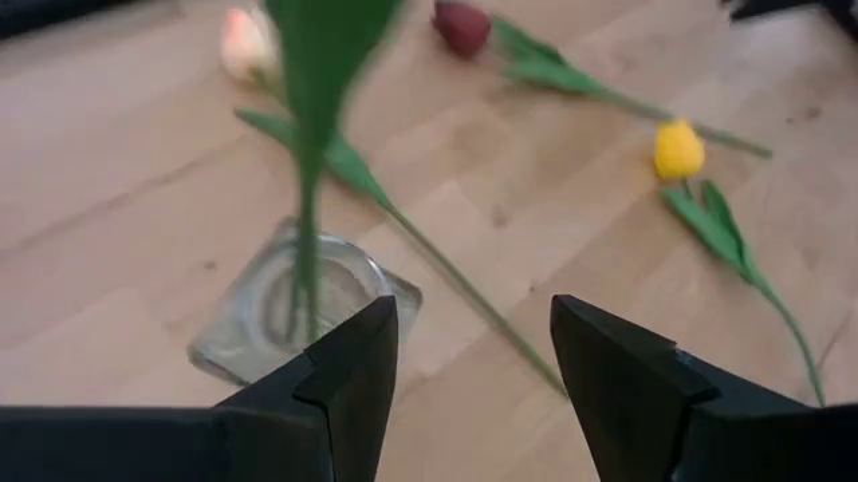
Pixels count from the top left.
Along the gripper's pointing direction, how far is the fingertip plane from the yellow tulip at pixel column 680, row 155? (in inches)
The yellow tulip at pixel column 680, row 155 is 9.4 in ahead.
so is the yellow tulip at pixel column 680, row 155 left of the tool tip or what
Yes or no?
No
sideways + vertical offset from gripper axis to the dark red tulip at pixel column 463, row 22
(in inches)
Shift 0.4 in right and 4.0 in up.
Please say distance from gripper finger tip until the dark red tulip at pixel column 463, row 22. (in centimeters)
Something like 27.2 cm.
